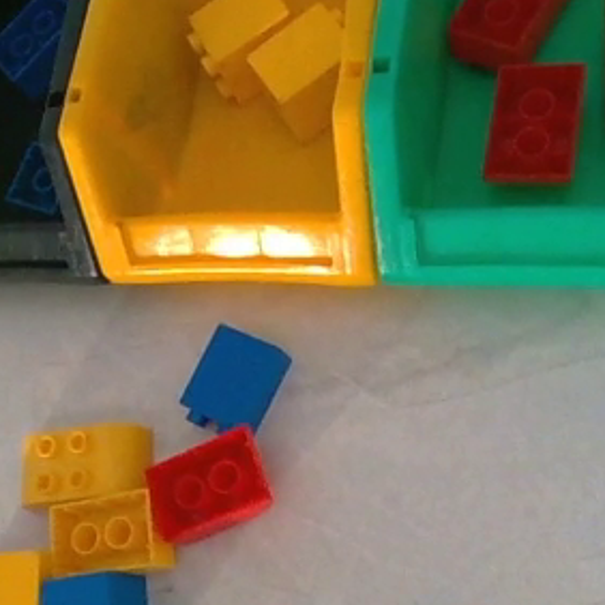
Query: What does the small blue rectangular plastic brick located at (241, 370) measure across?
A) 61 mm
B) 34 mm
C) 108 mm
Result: B
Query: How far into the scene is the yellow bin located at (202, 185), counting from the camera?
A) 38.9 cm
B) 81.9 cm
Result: A
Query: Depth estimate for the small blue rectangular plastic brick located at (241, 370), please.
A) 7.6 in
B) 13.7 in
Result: B
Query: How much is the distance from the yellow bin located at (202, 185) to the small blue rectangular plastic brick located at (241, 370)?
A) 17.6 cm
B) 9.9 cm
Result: B
